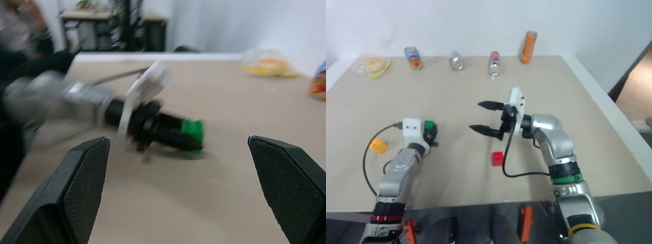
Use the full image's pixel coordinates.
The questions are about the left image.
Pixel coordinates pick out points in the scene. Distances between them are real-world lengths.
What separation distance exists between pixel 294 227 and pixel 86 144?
3.23 inches

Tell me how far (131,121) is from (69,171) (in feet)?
0.69

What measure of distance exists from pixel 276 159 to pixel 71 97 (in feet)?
0.85

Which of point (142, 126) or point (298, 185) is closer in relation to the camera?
point (298, 185)

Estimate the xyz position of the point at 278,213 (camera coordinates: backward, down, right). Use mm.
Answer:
(-78, 36, 46)

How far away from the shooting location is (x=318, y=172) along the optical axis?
0.213 feet

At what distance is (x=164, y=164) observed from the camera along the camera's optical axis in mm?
269

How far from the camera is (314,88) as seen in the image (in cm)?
50.4

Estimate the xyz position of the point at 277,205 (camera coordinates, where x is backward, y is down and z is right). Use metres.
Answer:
(-0.078, 0.033, 0.046)

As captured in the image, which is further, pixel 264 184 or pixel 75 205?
pixel 264 184

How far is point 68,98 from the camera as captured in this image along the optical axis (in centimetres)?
27.4

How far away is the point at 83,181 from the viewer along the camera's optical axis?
69mm

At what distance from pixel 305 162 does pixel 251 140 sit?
32 millimetres

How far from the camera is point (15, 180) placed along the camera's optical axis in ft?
0.79

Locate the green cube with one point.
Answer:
(193, 133)

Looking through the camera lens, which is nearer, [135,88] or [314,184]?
[314,184]

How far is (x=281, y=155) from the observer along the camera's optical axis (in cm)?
7.6

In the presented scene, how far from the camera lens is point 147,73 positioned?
25.3 cm
